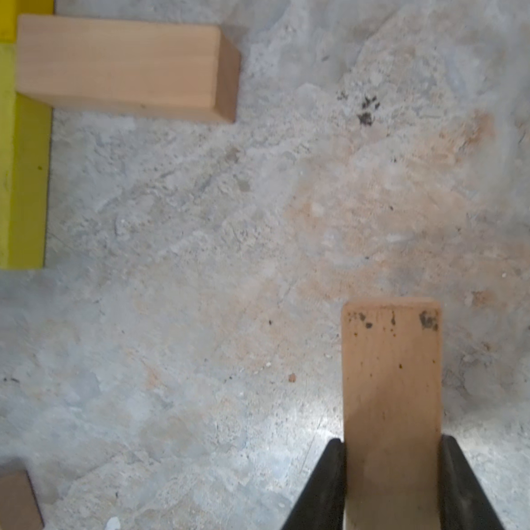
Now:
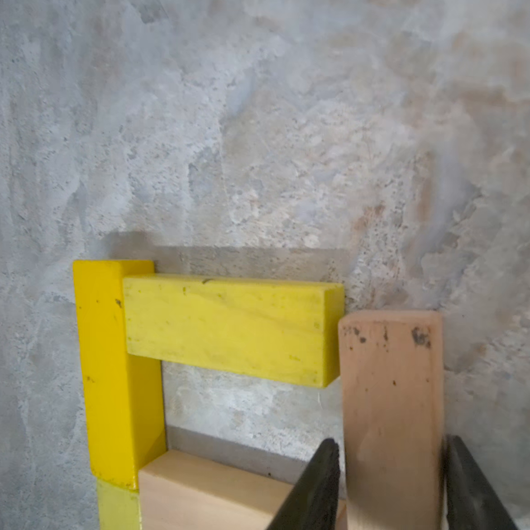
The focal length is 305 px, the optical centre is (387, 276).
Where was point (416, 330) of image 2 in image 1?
moved
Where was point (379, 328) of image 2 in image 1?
moved
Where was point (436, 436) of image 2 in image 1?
moved
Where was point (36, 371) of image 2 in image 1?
out of view
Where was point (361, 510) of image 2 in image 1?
moved
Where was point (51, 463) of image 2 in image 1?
out of view
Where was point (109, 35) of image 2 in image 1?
out of view
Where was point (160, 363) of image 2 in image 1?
out of view
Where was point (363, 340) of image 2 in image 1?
moved
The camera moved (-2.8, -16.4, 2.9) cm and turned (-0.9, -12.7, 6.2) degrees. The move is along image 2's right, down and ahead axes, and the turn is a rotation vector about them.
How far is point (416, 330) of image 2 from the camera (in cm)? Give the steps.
In image 1: it moved, so can't triangulate
Depth ≈ 8.0 cm
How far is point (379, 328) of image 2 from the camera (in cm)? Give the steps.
In image 1: it moved, so can't triangulate
Depth ≈ 8.2 cm
